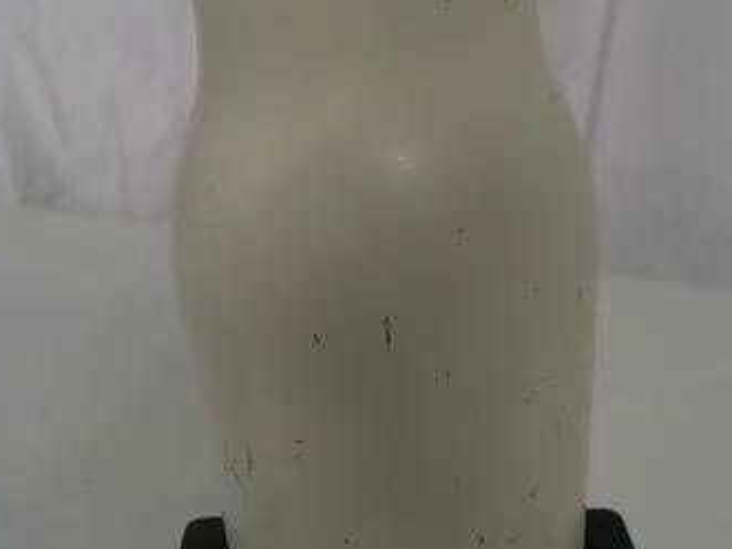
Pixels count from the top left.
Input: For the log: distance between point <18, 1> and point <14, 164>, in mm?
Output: 131 mm
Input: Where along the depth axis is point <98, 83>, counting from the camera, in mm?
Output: 603 mm
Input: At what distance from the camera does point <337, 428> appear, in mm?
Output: 126 mm
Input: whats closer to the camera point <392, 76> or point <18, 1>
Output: point <392, 76>
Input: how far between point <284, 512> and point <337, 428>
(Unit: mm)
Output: 22 mm
